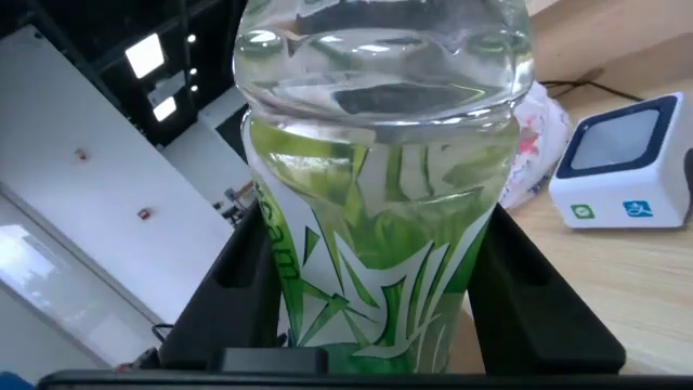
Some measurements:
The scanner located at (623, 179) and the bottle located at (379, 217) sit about 328 mm from each other.
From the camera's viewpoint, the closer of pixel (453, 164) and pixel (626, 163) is pixel (453, 164).
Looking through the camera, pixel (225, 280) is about 85 mm away.
